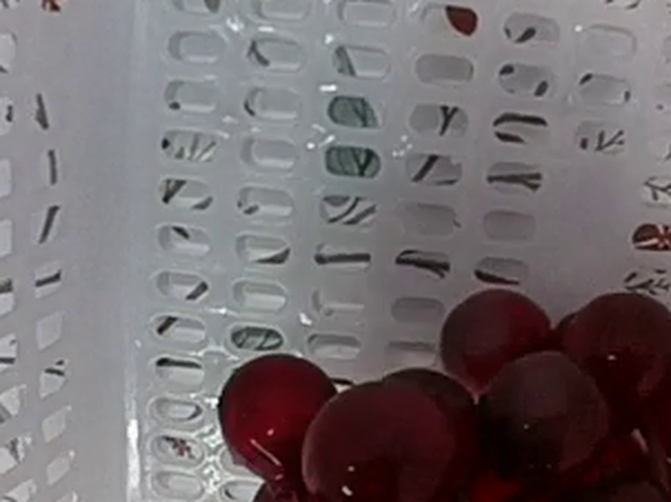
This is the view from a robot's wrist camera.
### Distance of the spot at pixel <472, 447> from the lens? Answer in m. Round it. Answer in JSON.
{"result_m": 0.10}

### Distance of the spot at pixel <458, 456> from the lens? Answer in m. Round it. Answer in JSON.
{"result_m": 0.09}

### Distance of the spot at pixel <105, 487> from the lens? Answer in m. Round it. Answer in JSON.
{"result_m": 0.16}

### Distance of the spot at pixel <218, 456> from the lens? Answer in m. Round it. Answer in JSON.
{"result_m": 0.17}

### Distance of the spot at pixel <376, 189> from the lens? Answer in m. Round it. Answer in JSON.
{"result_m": 0.15}

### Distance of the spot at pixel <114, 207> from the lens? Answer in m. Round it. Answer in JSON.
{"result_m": 0.15}

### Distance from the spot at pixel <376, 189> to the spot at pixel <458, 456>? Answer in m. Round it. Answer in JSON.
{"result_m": 0.07}

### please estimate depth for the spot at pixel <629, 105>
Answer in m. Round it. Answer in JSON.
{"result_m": 0.14}

